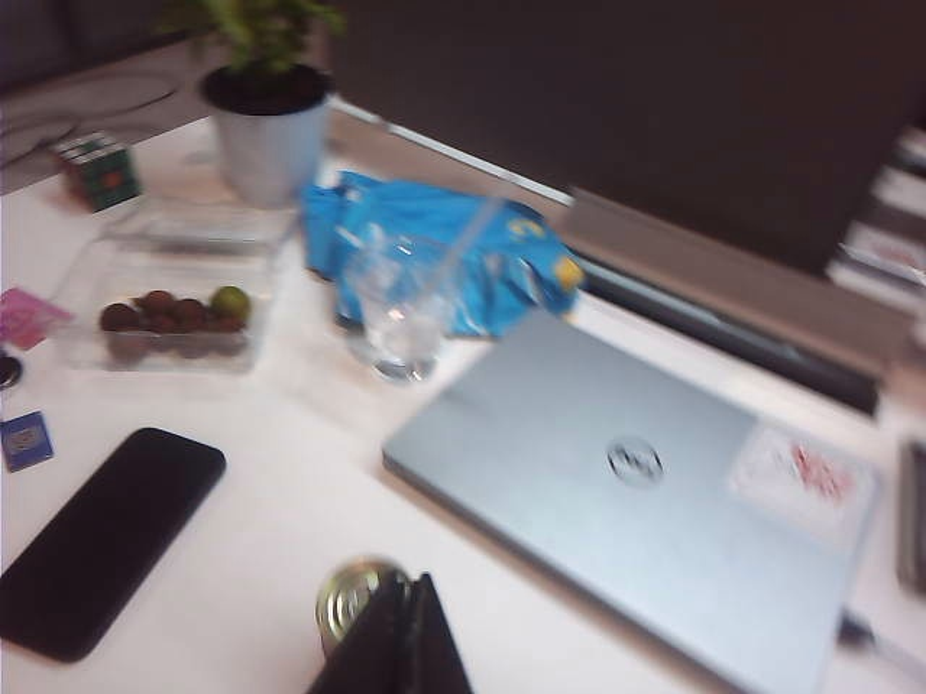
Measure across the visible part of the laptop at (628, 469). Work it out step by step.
Physical span ≈ 31.3 cm
Edges: (469, 370), (842, 602)
Span in the image = √((842 - 469)² + (602 - 370)²) = 439 px
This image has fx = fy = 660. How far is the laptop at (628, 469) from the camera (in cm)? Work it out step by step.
Depth = focal length · physical span / span in the image = 660 · 31.3 / 439 = 47.1 cm
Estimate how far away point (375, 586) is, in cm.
36.5
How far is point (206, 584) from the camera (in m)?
0.43
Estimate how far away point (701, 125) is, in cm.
62.9
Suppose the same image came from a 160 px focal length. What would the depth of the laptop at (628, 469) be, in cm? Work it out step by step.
Depth = focal length · physical span / span in the image = 160 · 31.3 / 439 = 11.4 cm
